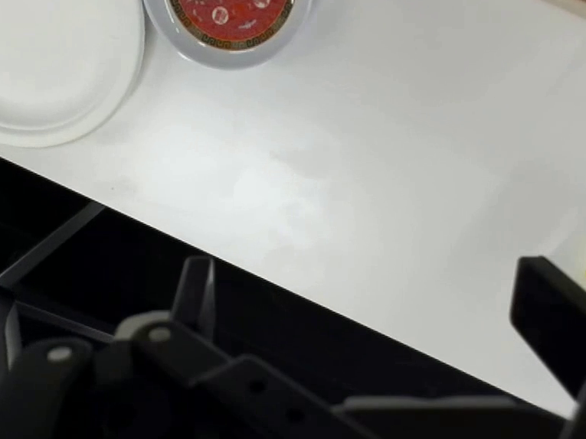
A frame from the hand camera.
Give me the depth of the point at [299, 421].
about 0.084 m
Taking depth into account, what's the distance between the point at [482, 27] and the point at [307, 356]?
about 1.119 m
What distance separates the point at [260, 55] from the camera?
about 0.290 m
For this photo, is the point at [492, 218] or the point at [482, 27] closer to the camera?
the point at [482, 27]
What's the length of the vector from the point at [260, 55] to the point at [492, 218]?
about 0.166 m
